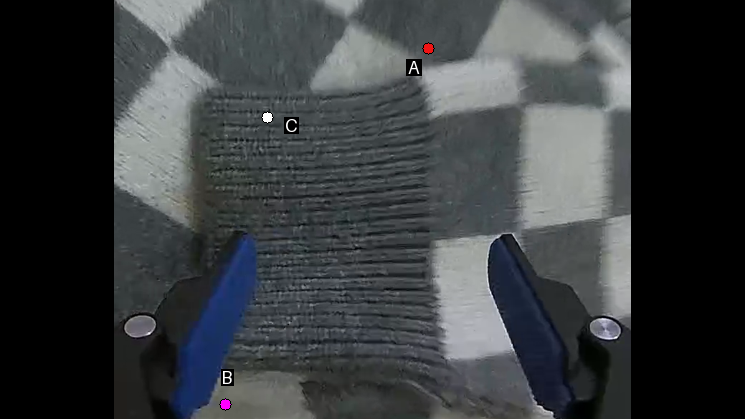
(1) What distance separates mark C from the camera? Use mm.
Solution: around 149mm
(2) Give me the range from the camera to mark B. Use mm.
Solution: around 154mm
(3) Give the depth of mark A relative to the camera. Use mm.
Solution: around 174mm
